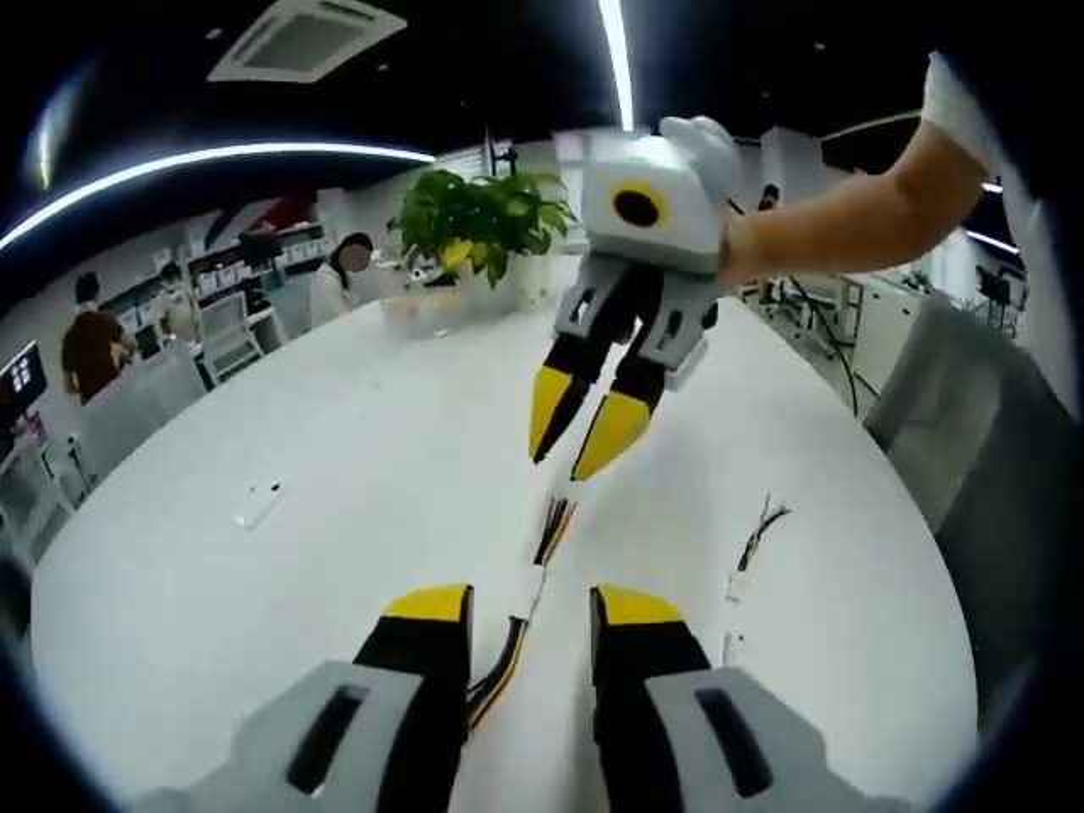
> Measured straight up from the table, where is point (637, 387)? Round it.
Relative to the table, the height of point (637, 387) is 0.10 meters.
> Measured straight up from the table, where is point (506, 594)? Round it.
Measured up from the table, point (506, 594) is at 0.00 meters.
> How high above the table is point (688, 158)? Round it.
Measured up from the table, point (688, 158) is at 0.21 meters.
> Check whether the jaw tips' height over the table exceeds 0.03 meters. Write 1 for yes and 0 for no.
1.
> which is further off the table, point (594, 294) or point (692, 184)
Of point (594, 294) and point (692, 184), point (692, 184) is higher.
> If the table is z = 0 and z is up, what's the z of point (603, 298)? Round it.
Relative to the table, the height of point (603, 298) is 0.13 meters.
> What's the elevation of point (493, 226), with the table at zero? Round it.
Measured up from the table, point (493, 226) is at 0.18 meters.
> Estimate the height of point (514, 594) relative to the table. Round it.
Measured up from the table, point (514, 594) is at 0.00 meters.
